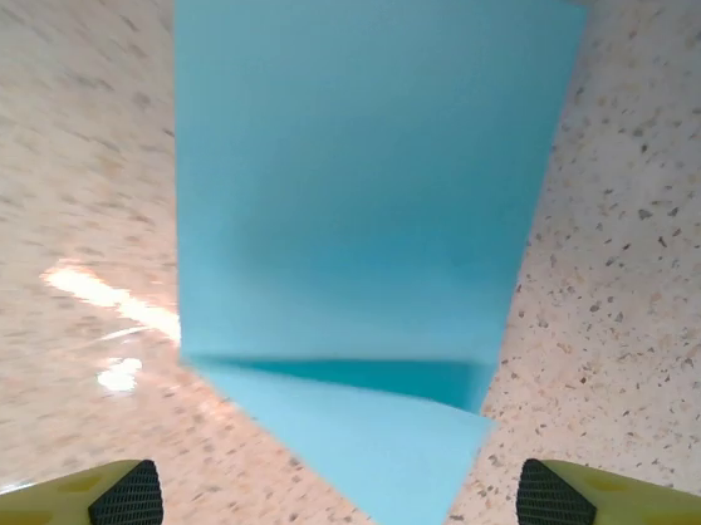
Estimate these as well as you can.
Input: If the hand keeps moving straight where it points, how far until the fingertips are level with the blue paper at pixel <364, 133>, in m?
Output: 0.098 metres
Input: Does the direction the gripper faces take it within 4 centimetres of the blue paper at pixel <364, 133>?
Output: nope
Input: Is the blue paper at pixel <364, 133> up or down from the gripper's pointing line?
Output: up
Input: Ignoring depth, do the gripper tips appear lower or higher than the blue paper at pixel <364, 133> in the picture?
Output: lower
